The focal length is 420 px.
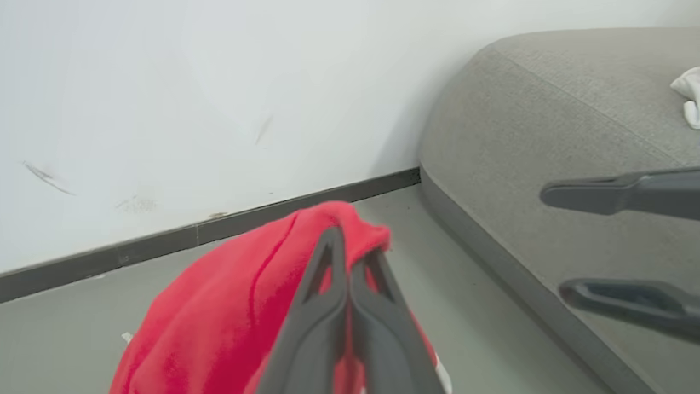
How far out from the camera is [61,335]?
0.491 metres

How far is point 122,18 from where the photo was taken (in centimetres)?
37.4

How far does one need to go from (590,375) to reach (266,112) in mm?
569

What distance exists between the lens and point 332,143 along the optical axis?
63.3cm

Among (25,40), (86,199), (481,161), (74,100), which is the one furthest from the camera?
(481,161)

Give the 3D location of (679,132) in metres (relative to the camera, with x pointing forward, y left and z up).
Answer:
(0.420, -0.341, 0.066)

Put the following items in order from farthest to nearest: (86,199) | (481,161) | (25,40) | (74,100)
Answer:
(481,161)
(86,199)
(74,100)
(25,40)

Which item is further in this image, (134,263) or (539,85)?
(134,263)

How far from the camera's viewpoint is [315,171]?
2.156 feet

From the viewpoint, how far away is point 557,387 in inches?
22.01

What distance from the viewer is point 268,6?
0.436m

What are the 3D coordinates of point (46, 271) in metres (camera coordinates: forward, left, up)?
(0.514, 0.373, -0.092)

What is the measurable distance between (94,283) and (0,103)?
0.877ft

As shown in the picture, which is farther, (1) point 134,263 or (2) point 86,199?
(1) point 134,263

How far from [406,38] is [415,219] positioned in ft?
1.054

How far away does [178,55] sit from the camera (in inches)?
16.70

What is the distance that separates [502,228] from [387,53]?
0.944 ft

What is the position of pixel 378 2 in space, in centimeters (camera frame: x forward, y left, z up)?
(50.2, -3.5, 23.7)

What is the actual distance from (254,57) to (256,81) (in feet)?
0.100

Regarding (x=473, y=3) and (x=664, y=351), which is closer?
(x=664, y=351)

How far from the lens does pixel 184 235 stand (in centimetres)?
59.9

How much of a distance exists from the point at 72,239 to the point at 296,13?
38.1cm

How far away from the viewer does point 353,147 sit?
66.7 cm
